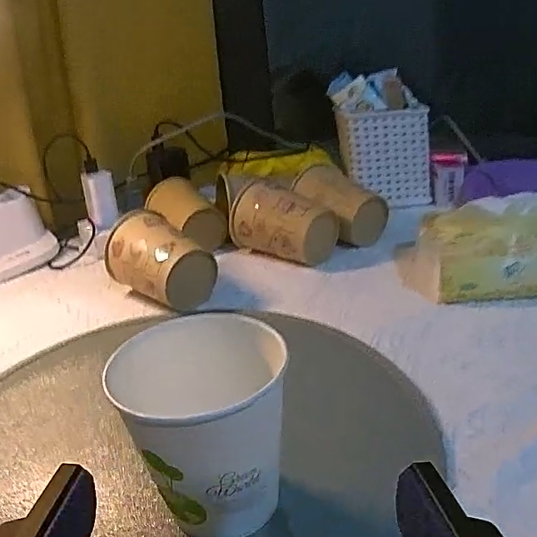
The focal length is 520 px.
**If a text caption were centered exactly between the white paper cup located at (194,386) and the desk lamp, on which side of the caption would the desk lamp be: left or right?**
left

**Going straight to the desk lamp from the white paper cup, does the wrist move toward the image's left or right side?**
left

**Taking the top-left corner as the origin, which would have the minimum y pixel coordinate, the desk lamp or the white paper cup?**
the desk lamp

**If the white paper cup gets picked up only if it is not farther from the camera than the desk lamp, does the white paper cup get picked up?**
yes

